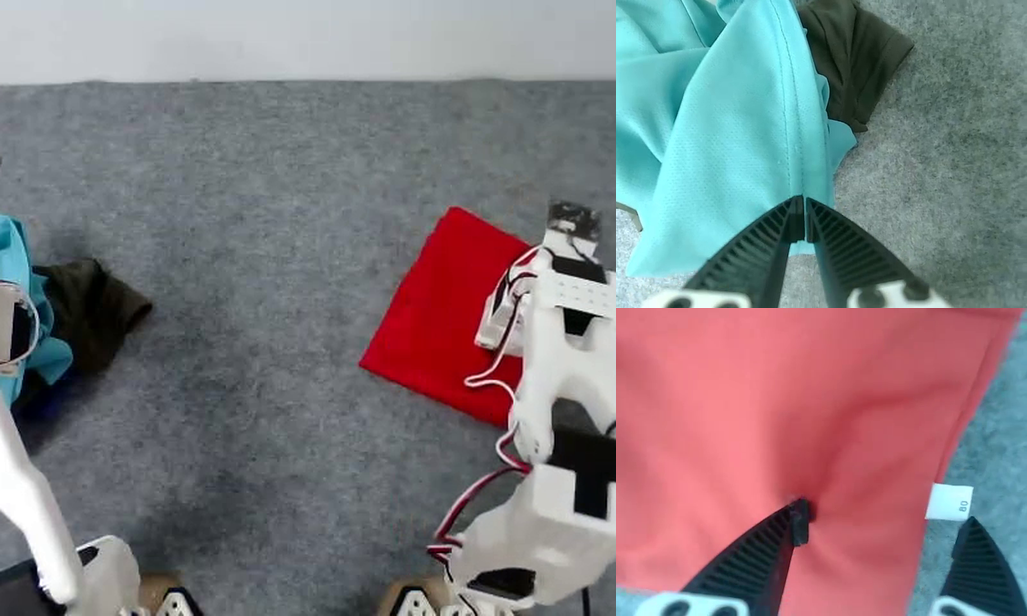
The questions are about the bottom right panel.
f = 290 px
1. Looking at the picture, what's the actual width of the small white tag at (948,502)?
2.0 cm
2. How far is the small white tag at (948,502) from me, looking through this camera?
13.2 cm
